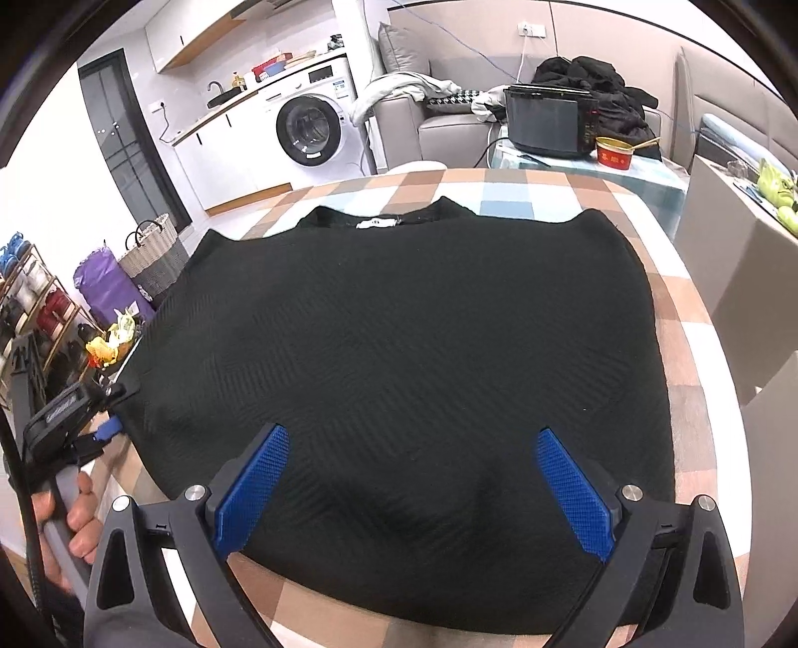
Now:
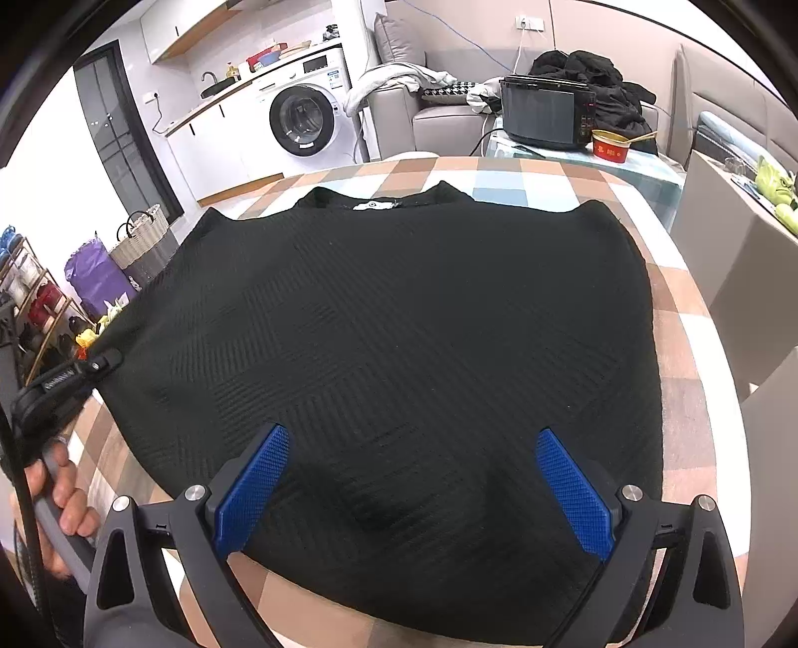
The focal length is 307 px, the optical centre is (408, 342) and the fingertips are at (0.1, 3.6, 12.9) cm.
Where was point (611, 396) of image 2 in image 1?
[615, 404]
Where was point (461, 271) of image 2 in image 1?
[465, 288]
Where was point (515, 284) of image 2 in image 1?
[518, 300]
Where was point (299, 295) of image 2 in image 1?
[306, 314]
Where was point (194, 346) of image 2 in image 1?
[209, 367]
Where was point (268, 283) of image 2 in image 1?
[276, 303]
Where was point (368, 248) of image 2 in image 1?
[375, 266]
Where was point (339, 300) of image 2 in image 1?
[346, 319]
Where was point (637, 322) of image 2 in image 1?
[640, 331]
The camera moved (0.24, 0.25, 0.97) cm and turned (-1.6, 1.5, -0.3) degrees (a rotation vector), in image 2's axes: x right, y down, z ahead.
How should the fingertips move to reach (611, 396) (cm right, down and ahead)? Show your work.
Match in image 1: (615, 404)
Lens distortion: too large to triangulate
Estimated depth ≈ 14.2 cm
Right of the camera ≈ 11.3 cm
Down from the camera ≈ 3.0 cm
From the fingertips = (right, down, depth) - fingertips = (11.3, 3.0, 14.2) - (0.1, 3.6, 12.9) = (11.2, -0.6, 1.3) cm
If I closed now, would that point be between the fingertips? no
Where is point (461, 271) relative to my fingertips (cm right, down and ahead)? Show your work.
Match in image 1: (465, 288)
Lens distortion: small
Corrected for the turn = (465, 288) rotated by (1.6, -1.5, 0.3) degrees = (457, 280)
Parallax in y = 280 - 271 = 9 px, too small to triangulate
Estimated depth ≈ 22.0 cm
Right of the camera ≈ 3.9 cm
Down from the camera ≈ -5.3 cm
From the fingertips = (right, down, depth) - fingertips = (3.9, -5.3, 22.0) - (0.1, 3.6, 12.9) = (3.8, -8.9, 9.1) cm
If I closed now, would that point be between the fingertips? no
